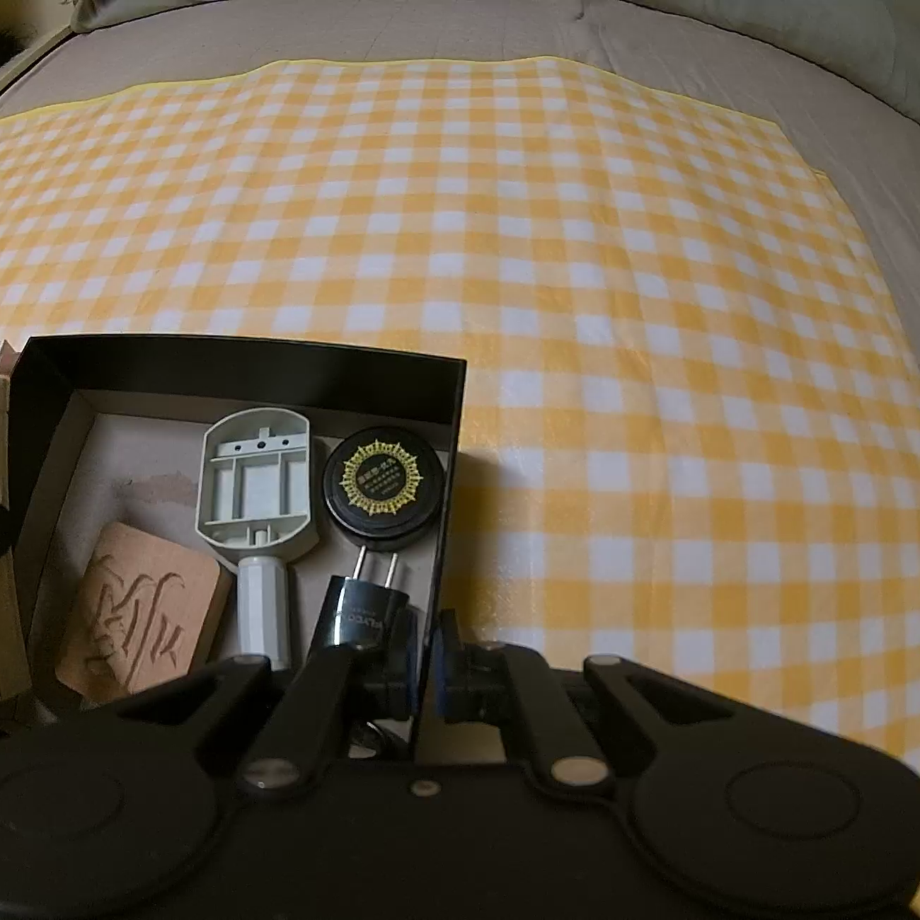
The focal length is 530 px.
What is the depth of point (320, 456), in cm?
22.4
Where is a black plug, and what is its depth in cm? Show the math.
Location: (357, 611)
Edges: (324, 595), (394, 616)
Size in pixels = sqrt((394 - 324)^2 + (616 - 595)^2) = 73 px
Actual size: about 2.8 cm
Depth = focal length * actual size / size in pixels = 530 * 2.8 / 73 = 20.3 cm
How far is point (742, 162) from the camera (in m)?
0.32
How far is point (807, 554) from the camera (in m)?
0.21
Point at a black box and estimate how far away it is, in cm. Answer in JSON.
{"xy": [109, 417], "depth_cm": 24.0}
